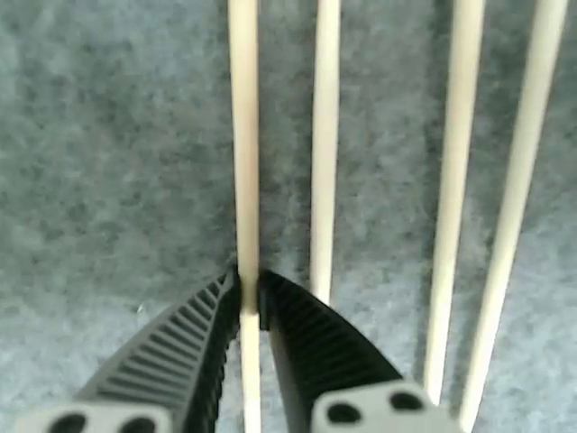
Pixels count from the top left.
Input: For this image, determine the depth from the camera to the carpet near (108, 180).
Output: about 5.1 inches
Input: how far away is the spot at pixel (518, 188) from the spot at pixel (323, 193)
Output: about 2.5 inches
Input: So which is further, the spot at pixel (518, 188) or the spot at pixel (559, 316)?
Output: the spot at pixel (559, 316)
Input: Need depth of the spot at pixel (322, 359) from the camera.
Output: about 3.7 inches
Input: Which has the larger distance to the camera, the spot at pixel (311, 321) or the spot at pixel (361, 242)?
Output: the spot at pixel (361, 242)
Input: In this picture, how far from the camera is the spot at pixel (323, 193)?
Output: about 5.2 inches
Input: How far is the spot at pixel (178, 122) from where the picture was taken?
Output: about 4.8 inches
